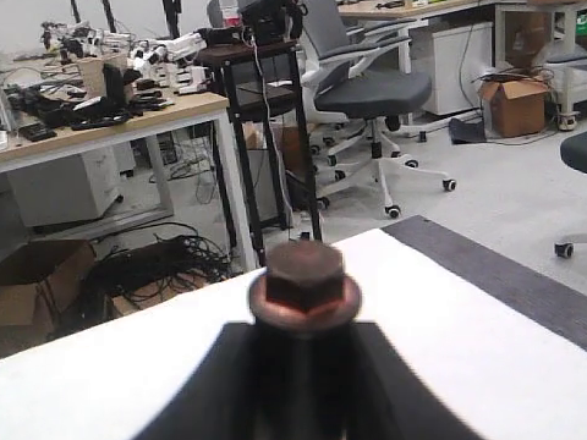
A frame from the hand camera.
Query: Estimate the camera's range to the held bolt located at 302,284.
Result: 0.10 meters
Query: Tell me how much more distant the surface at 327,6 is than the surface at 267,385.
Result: 2.46 meters
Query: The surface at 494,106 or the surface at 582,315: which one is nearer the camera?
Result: the surface at 582,315
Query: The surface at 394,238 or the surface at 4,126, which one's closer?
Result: the surface at 394,238
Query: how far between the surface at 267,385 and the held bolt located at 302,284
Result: 0.02 meters
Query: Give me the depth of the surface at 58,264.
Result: 2.17 meters
